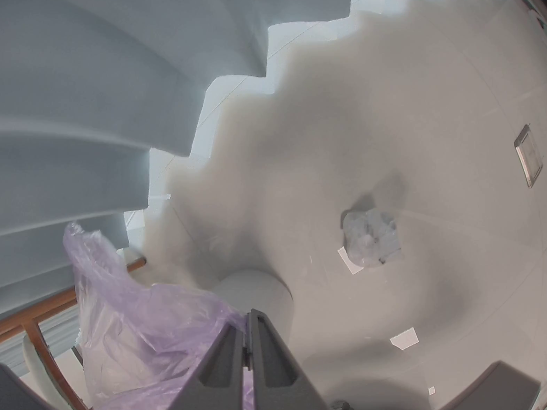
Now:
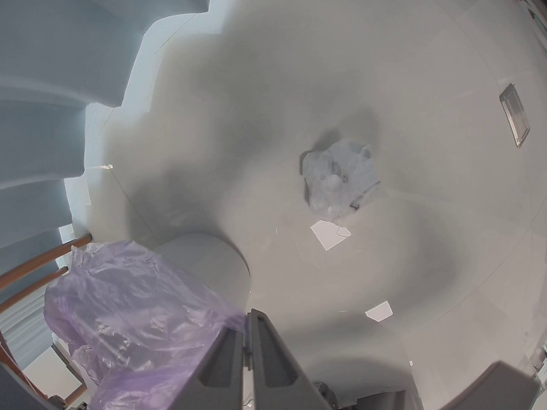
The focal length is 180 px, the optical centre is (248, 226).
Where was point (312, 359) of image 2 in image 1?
[338, 381]
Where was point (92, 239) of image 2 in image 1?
[146, 263]
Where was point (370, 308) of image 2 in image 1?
[394, 335]
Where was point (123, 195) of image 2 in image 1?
[183, 229]
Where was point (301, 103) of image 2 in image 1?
[344, 169]
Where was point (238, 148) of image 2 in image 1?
[290, 204]
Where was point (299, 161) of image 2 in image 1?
[340, 218]
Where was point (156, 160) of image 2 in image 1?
[217, 205]
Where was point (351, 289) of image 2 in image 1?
[376, 319]
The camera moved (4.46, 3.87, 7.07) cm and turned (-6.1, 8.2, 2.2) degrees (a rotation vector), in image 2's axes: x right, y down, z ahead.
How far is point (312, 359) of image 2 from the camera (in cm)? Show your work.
Same point in image 1: (338, 381)
Lens distortion: too large to triangulate
Depth by eye ≈ 34.9 cm
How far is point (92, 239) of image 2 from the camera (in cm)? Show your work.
Same point in image 1: (146, 263)
Lens distortion: too large to triangulate
Depth by eye ≈ 42.2 cm
